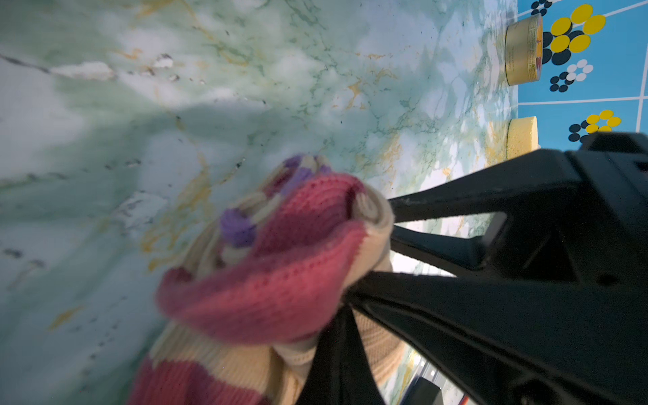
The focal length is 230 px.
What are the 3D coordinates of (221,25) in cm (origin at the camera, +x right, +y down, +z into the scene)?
(-4.0, -5.2, 7.9)

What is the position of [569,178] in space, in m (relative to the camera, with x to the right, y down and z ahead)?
(0.072, -0.002, 0.070)

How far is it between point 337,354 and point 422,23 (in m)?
0.21

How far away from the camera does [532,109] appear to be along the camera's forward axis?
1.674 feet

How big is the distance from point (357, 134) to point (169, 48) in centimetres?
8.9

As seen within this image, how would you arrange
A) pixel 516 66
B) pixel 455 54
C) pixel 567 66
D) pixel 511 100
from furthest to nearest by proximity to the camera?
1. pixel 567 66
2. pixel 511 100
3. pixel 516 66
4. pixel 455 54

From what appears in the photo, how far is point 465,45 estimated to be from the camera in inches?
9.62

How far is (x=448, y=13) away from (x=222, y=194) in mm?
247

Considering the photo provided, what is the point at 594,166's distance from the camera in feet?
0.23

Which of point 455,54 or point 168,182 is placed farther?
point 455,54

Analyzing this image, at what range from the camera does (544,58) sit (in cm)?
47.2

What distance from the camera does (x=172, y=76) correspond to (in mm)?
70

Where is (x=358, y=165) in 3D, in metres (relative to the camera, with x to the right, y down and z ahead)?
(0.013, -0.012, 0.132)

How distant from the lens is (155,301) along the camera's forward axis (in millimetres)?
70

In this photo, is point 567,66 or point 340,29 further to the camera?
point 567,66

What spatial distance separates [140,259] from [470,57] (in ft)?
1.06

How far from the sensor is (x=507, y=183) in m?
0.08

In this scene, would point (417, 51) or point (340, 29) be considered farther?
point (417, 51)

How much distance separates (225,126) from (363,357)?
8.4 cm

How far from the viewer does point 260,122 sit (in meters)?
0.09

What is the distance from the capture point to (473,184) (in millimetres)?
84

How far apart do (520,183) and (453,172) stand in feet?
0.57

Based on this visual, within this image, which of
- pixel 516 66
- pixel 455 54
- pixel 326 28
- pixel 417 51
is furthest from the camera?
pixel 516 66
